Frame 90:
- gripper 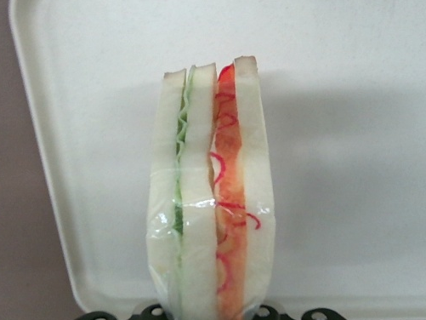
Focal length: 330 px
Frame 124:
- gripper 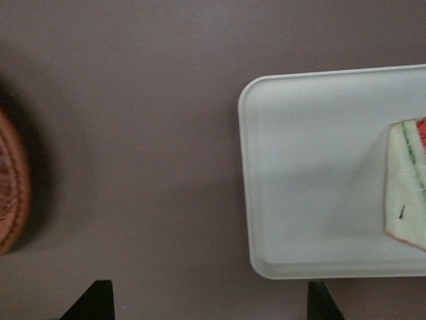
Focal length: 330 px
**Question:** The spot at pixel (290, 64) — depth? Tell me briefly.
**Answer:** That's 35.9cm.

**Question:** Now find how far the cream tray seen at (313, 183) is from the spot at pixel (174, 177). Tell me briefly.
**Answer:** Best guess: 17.4cm.

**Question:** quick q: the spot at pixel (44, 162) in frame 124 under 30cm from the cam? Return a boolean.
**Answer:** False

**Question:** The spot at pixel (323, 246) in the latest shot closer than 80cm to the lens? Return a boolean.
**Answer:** True

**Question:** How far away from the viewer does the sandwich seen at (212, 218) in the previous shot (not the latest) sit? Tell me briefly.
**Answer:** Depth: 12.7cm.

